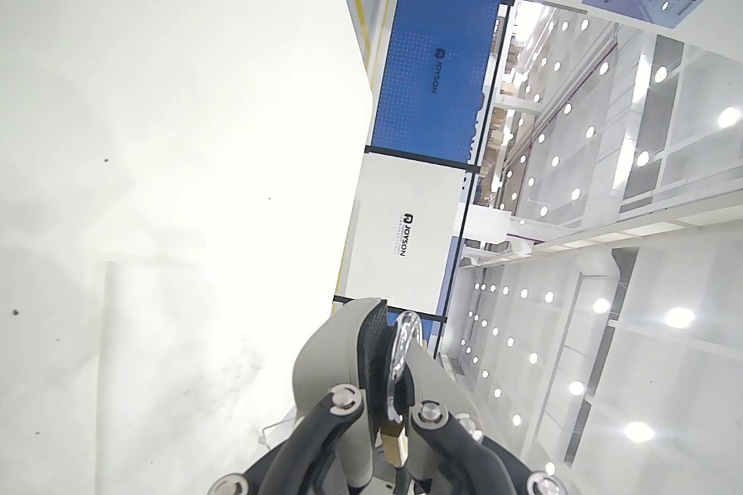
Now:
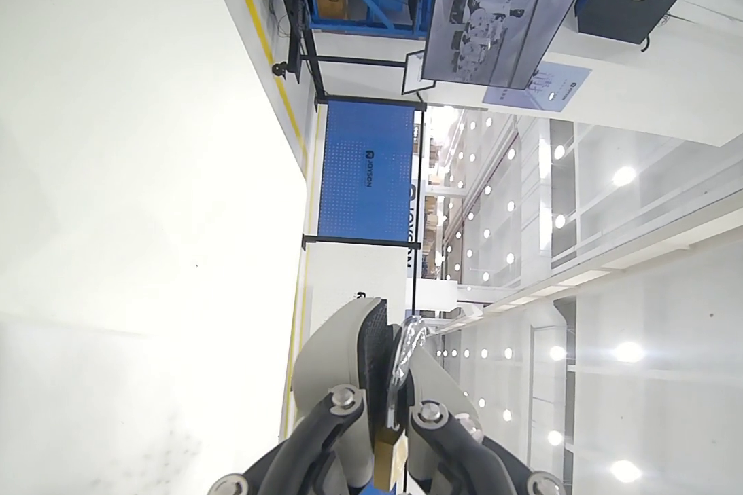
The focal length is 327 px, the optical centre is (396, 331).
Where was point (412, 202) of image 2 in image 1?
[478, 115]
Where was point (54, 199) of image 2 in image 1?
[156, 141]
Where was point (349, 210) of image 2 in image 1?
[408, 119]
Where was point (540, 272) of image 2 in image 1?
[605, 215]
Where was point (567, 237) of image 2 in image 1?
[647, 178]
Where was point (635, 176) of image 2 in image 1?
[742, 119]
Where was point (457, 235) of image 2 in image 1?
[521, 158]
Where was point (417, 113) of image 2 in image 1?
[503, 6]
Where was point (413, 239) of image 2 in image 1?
[473, 160]
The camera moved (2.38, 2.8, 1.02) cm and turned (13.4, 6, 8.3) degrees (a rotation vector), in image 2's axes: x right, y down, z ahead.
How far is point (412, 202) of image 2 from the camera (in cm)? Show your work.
Same point in image 1: (478, 115)
Lens distortion: small
Without the rotation = (478, 115) rotated by (-13.4, -6, -8.3) degrees = (413, 208)
Disparity in y = 208 - 202 = 6 px, too small to triangulate
Depth by eye ~ 311.6 cm
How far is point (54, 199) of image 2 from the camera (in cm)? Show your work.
Same point in image 1: (156, 141)
Lens distortion: too large to triangulate
Depth by eye ~ 16.1 cm
